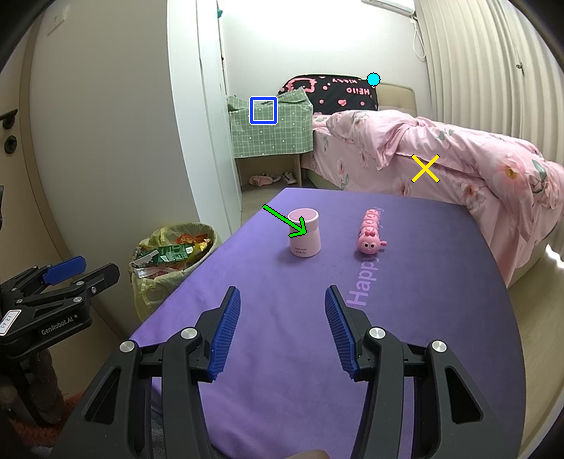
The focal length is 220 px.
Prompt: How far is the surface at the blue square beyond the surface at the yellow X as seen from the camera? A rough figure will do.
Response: Around 42 inches

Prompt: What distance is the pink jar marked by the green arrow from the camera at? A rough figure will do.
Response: Around 13 inches

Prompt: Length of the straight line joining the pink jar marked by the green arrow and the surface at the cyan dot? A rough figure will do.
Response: Around 101 inches

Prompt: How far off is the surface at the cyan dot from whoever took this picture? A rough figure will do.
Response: Around 73 inches

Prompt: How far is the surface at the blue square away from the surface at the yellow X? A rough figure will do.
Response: Around 59 inches

